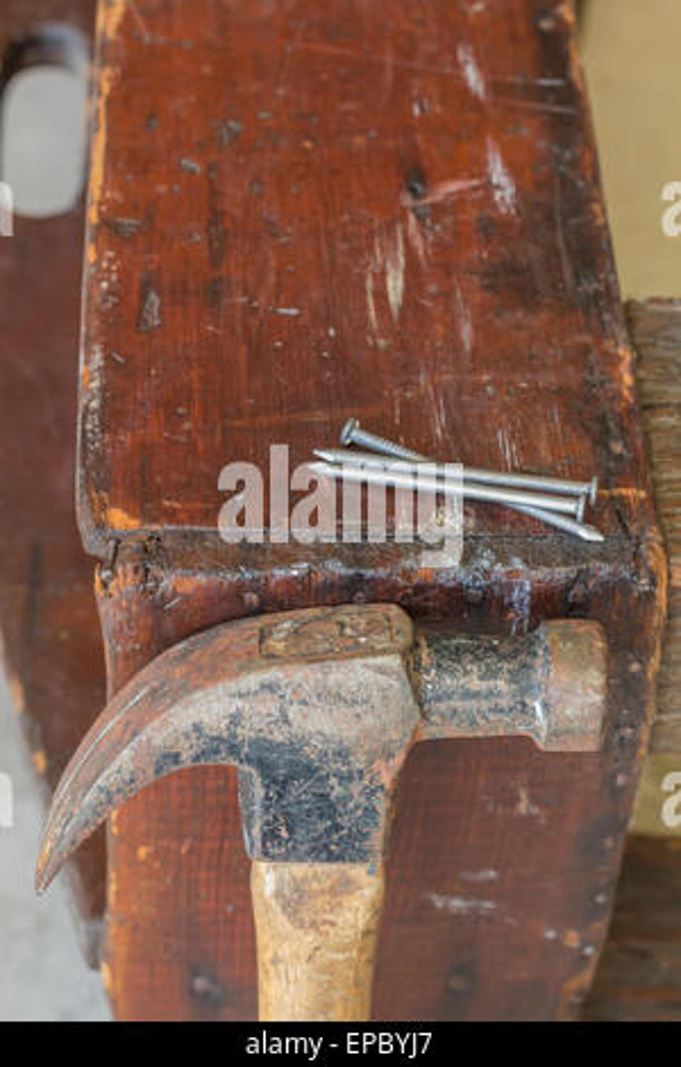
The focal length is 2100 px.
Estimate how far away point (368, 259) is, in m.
0.543
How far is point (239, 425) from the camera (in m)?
0.501
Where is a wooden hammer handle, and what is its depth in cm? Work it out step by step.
Pixel: (316, 938)
Edge pixels: (312, 1020), (318, 863)
Size in pixels = √((318 - 312)² + (1020 - 863)²) = 157 px
Actual size ≈ 3.6 cm
Distance from the camera = focal length × actual size / size in pixels = 2100 × 3.6 / 157 = 48.2 cm
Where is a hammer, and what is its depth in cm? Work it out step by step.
Pixel: (323, 759)
Edge pixels: (37, 881), (604, 641)
Size in pixels = √((604 - 37)² + (881 - 641)²) = 616 px
Actual size ≈ 13.5 cm
Distance from the camera = focal length × actual size / size in pixels = 2100 × 13.5 / 616 = 46.0 cm
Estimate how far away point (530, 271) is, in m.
0.544
